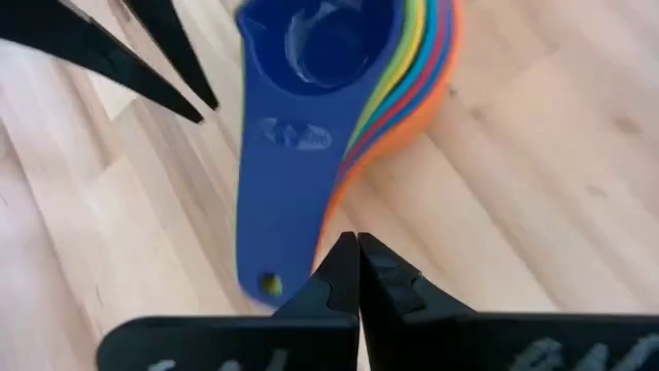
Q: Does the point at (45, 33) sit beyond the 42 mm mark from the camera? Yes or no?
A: Yes
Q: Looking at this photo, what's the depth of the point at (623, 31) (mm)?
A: 142 mm or so.
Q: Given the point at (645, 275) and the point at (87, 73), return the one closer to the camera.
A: the point at (645, 275)
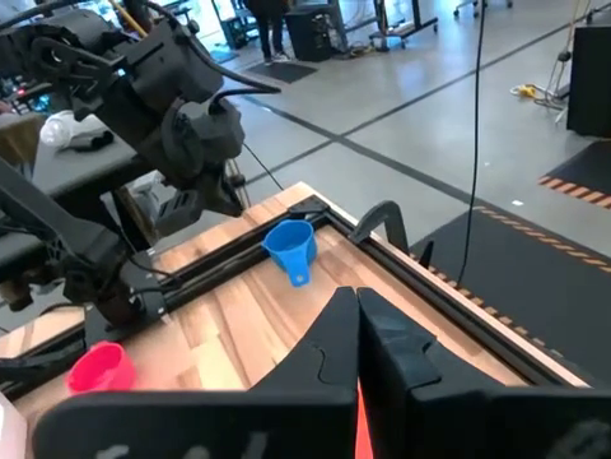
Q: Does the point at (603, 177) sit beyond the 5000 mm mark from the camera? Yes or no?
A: No
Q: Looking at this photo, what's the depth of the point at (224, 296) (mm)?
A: 656 mm or so.
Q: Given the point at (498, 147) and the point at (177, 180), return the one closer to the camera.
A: the point at (177, 180)
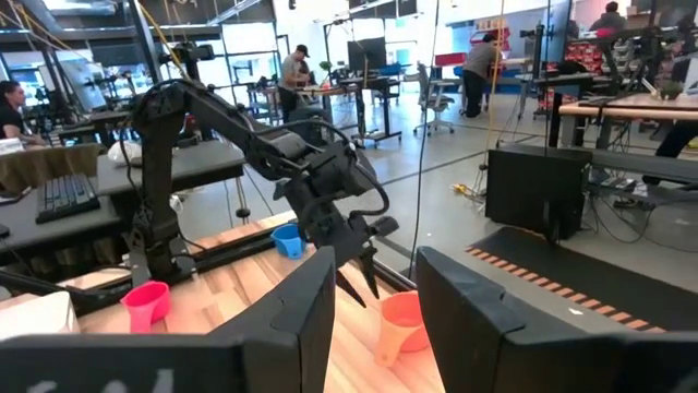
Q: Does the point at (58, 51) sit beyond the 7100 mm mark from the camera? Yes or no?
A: No
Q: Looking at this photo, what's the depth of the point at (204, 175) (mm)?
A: 1110 mm or so.
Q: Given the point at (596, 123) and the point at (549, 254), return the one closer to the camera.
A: the point at (549, 254)
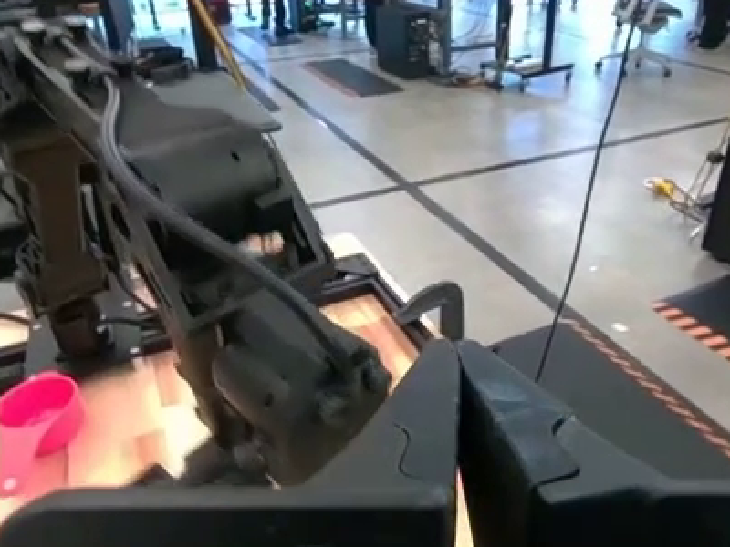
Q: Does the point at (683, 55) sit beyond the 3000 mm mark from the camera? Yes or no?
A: Yes
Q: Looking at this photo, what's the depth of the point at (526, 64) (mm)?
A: 4713 mm or so.
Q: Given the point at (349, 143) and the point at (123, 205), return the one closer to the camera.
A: the point at (123, 205)
